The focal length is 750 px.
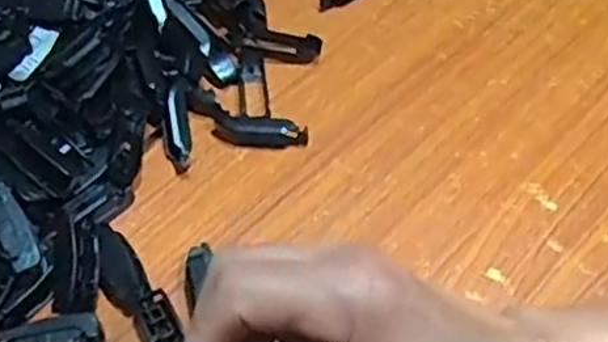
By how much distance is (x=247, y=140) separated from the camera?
44.5 cm

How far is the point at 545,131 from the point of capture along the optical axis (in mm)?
443

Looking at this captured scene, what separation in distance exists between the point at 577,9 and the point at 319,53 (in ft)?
0.586

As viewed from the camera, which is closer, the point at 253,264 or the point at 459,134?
the point at 253,264

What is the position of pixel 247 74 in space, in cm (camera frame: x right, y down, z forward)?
(-3.5, -6.0, 47.2)

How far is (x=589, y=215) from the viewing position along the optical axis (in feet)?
1.319

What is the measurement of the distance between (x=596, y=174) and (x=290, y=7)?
0.752ft

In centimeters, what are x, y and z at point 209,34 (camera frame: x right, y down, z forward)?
(-6.0, -8.6, 48.1)

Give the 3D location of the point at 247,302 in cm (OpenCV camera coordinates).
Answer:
(-1.8, 4.2, 24.1)

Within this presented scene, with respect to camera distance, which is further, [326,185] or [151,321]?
[326,185]

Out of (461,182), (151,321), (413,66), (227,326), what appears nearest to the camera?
(227,326)

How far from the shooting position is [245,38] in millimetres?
490

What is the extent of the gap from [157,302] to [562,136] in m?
0.249

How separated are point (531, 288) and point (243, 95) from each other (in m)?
0.209

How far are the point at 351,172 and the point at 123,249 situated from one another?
132mm

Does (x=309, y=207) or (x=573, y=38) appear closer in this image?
(x=309, y=207)

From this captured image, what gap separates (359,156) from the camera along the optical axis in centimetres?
43.6

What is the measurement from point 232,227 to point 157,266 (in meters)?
0.044

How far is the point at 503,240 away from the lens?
1.298 ft

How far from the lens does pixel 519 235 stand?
39.7 cm

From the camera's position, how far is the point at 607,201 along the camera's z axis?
0.406 meters

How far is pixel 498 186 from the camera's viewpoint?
16.45 inches

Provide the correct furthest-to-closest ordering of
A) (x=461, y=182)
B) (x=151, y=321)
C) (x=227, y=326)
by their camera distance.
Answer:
(x=461, y=182), (x=151, y=321), (x=227, y=326)
